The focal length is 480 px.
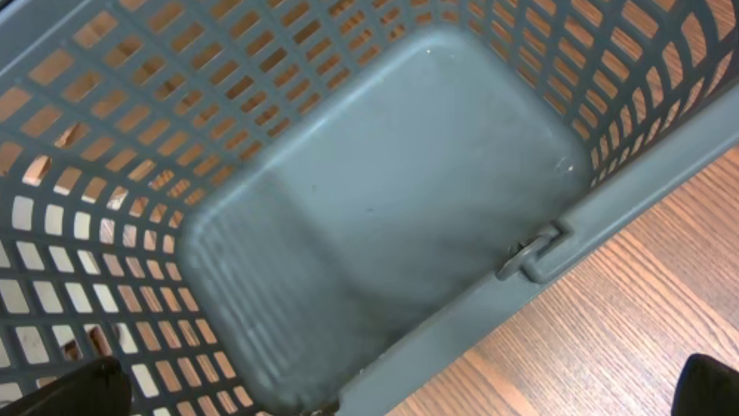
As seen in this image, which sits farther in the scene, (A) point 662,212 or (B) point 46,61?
(A) point 662,212

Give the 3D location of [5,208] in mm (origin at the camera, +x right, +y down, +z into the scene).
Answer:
(-247, 0, 331)

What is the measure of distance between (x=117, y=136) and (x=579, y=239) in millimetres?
347

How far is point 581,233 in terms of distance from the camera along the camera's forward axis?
0.501ft

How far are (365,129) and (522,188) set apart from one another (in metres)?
0.157

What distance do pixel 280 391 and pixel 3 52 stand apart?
321mm

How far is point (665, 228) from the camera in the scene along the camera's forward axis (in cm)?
39.8

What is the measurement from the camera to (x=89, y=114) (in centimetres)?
34.4

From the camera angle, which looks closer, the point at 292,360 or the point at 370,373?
the point at 370,373

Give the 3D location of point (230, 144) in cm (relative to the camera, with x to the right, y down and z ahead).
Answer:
(-12.7, -5.8, 44.6)

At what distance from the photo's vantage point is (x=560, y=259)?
6.07 inches

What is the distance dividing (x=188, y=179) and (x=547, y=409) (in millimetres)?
374

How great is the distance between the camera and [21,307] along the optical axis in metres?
0.305

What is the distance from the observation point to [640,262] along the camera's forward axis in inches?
15.63

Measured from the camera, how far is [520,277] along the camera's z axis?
162 mm

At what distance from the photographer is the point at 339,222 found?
453 millimetres

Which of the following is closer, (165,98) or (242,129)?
(165,98)

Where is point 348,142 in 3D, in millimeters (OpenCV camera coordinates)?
(-20, -62, 466)

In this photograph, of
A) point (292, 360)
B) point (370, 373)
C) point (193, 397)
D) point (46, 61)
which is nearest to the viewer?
point (370, 373)

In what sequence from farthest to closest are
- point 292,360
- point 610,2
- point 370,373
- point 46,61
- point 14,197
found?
point 292,360 > point 14,197 > point 46,61 > point 610,2 > point 370,373

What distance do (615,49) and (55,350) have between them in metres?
0.389

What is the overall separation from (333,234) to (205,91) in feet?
0.544

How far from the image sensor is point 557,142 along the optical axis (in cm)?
41.4
